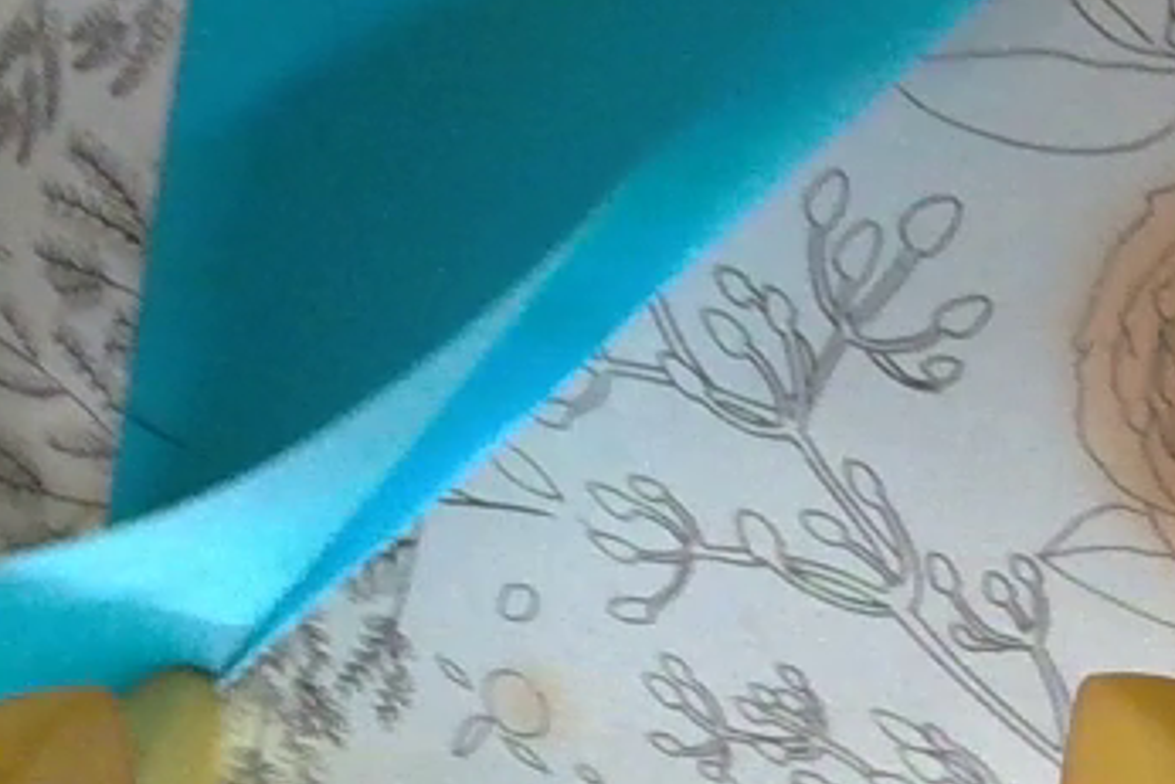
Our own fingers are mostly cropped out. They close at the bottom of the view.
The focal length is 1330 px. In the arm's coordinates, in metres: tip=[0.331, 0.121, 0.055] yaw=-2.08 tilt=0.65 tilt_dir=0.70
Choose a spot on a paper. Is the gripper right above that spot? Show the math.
Paper: pixel (473, 72)
Where the gripper would land: (851, 531)
Offset right in the picture: about -0.041 m
Offset up in the picture: about 0.042 m
Picture right, in the arm's axes = (cos(yaw), sin(yaw)) = (cos(-2.08), sin(-2.08)) = (-0.487, -0.873)
Picture up, in the arm's axes = (-sin(yaw), cos(yaw)) = (0.873, -0.487)
Move = offset right * picture right + offset up * picture up = -0.041 * (-0.487, -0.873) + 0.042 * (0.873, -0.487) = (0.057, 0.015) m
Goal = tip + move = (0.331, 0.121) + (0.057, 0.015) = (0.388, 0.136) m
Distance to move = sqrt(0.057^2 + 0.015^2) = 0.059 m
Lined up (within 0.02 m)? 0.059 >= 0.02, so no
